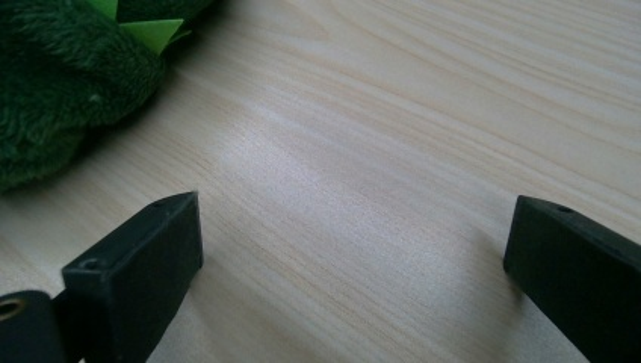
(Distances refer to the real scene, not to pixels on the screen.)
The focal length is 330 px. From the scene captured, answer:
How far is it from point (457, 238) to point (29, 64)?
0.445 feet

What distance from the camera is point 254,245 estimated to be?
0.101m

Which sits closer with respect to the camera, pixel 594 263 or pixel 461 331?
pixel 594 263

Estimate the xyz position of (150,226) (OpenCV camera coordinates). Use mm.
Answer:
(-33, 9, 64)

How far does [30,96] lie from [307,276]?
0.095 metres

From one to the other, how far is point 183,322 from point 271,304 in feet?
0.081

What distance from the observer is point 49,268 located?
9.8cm

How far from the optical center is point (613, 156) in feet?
0.377

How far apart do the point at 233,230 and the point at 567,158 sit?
118 mm

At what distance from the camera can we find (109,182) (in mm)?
111

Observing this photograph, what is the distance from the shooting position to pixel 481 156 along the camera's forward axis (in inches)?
4.55

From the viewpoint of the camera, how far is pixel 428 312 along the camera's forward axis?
0.092 metres

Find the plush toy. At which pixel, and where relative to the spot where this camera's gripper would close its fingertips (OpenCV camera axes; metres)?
(59, 74), offset (-0.087, -0.038, -0.015)

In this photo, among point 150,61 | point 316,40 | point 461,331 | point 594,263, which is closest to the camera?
point 594,263

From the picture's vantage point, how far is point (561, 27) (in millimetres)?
147

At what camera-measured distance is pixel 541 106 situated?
0.126 meters

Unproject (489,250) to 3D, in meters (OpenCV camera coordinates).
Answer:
(0.052, 0.021, 0.100)

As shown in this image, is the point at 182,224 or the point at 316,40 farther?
the point at 316,40
